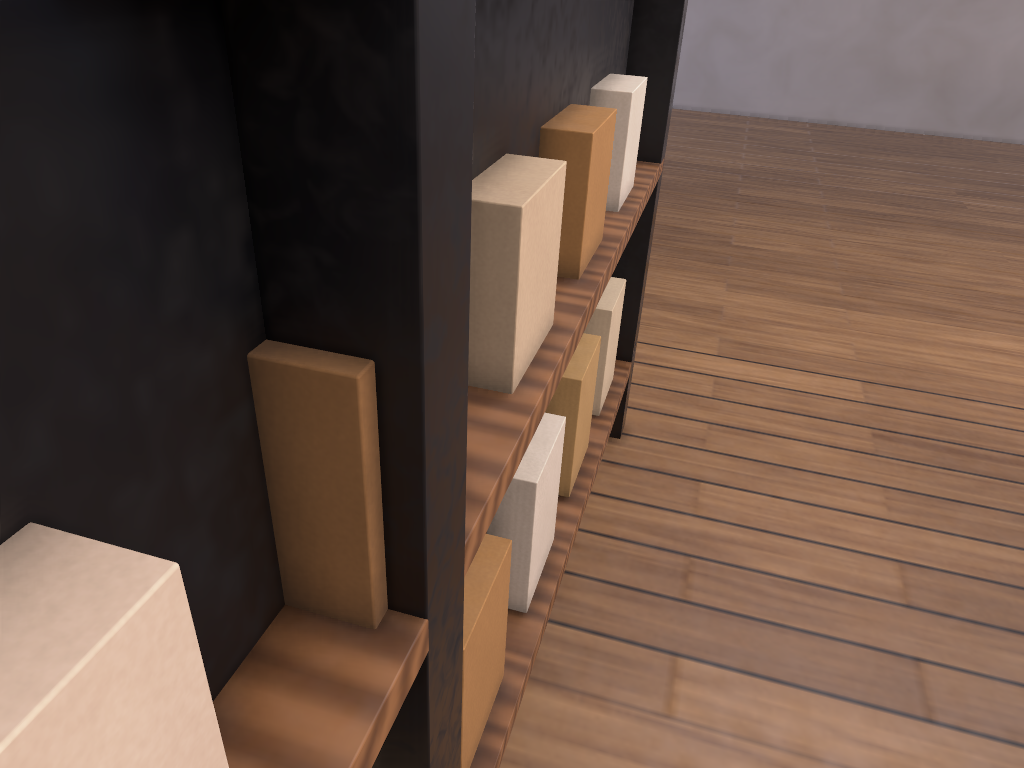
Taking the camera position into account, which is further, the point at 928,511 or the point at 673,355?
the point at 673,355

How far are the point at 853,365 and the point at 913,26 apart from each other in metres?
4.25

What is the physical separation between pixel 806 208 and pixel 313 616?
3939mm

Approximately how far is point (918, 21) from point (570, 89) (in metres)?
5.55

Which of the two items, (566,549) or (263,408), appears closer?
(263,408)

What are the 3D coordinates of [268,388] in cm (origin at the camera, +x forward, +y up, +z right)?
(43.6, -0.3, -14.2)

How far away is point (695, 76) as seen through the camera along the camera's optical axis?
5959 mm

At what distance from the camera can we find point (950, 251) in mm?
3450

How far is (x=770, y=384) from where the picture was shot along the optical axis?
2318 mm

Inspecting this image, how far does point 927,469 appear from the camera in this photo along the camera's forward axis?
1.97 meters

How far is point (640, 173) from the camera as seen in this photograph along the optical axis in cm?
156.8

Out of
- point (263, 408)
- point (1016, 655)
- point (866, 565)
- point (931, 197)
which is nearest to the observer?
point (263, 408)

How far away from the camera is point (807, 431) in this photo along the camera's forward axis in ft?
6.89

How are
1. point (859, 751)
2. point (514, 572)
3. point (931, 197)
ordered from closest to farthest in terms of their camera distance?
point (514, 572) → point (859, 751) → point (931, 197)

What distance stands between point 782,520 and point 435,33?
1641 mm

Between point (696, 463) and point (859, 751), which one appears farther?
point (696, 463)

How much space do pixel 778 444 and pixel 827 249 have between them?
5.617ft

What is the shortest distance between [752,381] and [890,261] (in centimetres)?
143.8

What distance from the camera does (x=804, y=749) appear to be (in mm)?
1264

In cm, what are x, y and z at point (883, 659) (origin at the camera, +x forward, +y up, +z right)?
(143.3, -52.6, 70.9)

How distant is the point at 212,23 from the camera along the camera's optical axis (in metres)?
0.35

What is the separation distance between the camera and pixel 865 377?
238.5 centimetres

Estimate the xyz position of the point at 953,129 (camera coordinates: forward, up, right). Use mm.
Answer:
(5628, 1908, 3311)
